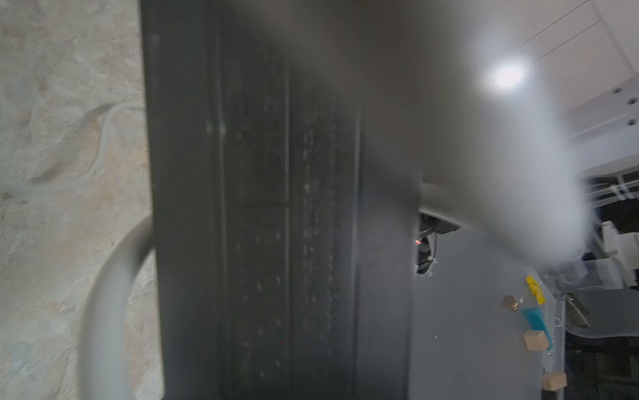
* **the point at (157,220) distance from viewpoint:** 6.2 cm
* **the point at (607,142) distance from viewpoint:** 31.4 cm
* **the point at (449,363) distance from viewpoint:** 52.0 cm
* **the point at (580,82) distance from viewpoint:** 63.1 cm
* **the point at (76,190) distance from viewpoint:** 26.2 cm
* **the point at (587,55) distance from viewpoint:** 60.5 cm
